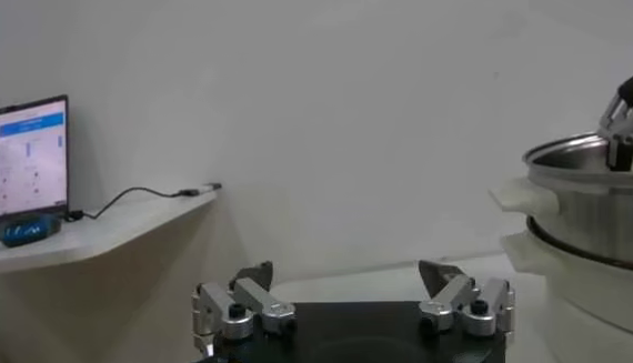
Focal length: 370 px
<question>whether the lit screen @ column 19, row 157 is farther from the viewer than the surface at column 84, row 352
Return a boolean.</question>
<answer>False</answer>
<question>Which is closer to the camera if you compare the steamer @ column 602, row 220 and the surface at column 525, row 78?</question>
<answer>It looks like the steamer @ column 602, row 220 is nearer.</answer>
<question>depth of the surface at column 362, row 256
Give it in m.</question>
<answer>Looks like 0.719 meters.</answer>
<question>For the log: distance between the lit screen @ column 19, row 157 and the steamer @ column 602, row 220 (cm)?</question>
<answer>Estimated: 95.5 centimeters.</answer>
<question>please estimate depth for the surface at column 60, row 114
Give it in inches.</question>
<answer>29.3 inches, roughly.</answer>
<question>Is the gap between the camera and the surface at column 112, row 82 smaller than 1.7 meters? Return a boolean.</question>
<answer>True</answer>
